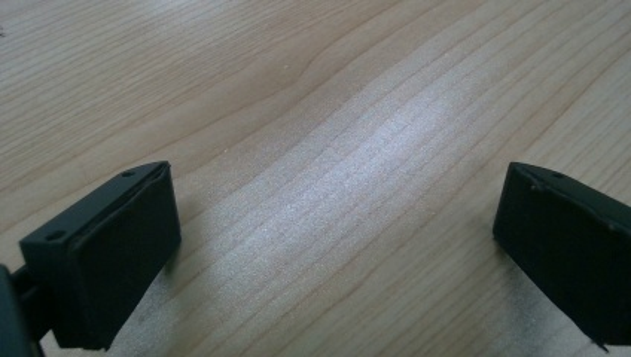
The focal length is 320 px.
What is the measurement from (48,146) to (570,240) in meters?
0.149

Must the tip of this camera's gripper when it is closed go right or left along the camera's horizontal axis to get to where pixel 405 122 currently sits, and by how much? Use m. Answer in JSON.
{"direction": "right", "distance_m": 0.022}

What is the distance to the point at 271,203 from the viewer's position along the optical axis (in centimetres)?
10.1

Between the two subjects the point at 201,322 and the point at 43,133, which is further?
the point at 43,133

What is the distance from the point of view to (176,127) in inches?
4.36

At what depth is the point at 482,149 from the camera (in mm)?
109

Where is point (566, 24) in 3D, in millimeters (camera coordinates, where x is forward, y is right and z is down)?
(131, 102, -63)

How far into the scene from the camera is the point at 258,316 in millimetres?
88

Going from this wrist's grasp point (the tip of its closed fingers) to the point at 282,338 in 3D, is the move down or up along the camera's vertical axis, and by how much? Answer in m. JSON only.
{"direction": "down", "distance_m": 0.035}

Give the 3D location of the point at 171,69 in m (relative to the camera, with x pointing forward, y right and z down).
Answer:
(0.120, -0.054, -0.041)

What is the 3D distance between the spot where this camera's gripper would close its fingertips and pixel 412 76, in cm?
5.3

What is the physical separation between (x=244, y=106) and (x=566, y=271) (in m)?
0.101

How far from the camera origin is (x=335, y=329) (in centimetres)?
8.7

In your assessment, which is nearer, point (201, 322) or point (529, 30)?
point (201, 322)

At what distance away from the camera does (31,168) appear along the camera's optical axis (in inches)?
4.10

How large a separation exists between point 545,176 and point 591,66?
0.275 feet

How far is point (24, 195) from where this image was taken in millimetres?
101

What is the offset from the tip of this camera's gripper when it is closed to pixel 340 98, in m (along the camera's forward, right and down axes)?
(0.002, -0.001, -0.036)

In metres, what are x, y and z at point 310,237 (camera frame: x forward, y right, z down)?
(0.097, -0.002, 0.017)

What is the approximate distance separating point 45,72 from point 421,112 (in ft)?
0.456

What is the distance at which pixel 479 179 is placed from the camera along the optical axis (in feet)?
0.342

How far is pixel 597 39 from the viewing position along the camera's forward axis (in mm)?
128

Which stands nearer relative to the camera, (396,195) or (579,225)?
(579,225)

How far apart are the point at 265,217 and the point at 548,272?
0.073m

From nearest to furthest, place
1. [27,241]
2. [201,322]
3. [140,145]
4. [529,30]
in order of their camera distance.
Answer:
[27,241] → [201,322] → [140,145] → [529,30]

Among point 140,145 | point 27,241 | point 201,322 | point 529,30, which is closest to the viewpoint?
point 27,241

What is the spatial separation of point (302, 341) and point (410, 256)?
38mm
